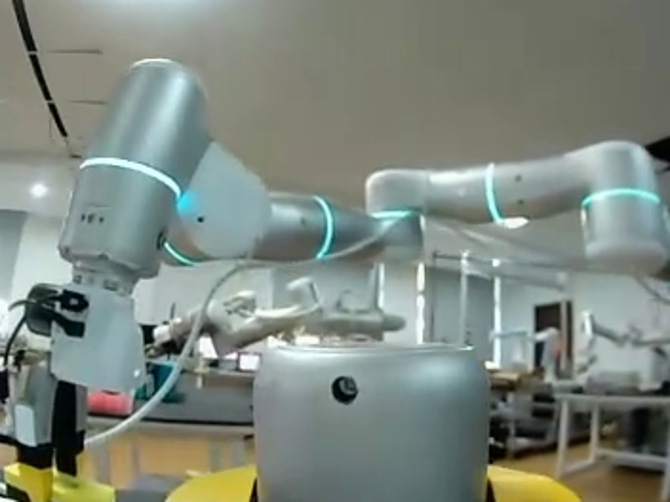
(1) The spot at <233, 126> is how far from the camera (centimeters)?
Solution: 298 centimeters or so.
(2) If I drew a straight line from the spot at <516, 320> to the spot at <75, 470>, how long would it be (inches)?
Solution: The distance is about 205 inches.
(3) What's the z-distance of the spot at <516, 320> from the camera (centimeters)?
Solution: Its depth is about 475 centimeters.
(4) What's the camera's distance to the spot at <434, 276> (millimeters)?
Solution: It's about 4869 millimeters away.
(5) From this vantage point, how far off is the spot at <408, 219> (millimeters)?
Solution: About 664 millimeters.
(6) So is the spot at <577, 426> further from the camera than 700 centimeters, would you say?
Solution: no
